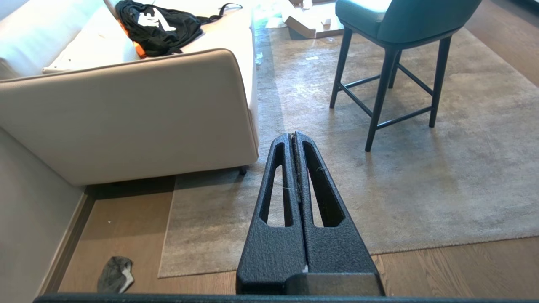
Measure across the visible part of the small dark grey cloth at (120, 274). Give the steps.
True size ≈ 11.7 cm
Endpoints: (101, 274), (131, 274)
Size in the image = 131 - 101 = 30 px
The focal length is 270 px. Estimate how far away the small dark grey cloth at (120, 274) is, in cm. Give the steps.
Distance from the camera = focal length * true size / size in the image = 270 * 11.7 / 30 = 105.3 cm
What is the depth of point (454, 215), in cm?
108.2
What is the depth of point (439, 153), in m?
1.275
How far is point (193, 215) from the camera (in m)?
1.212
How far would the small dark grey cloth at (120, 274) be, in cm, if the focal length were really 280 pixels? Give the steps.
Distance from the camera = focal length * true size / size in the image = 280 * 11.7 / 30 = 109.2 cm
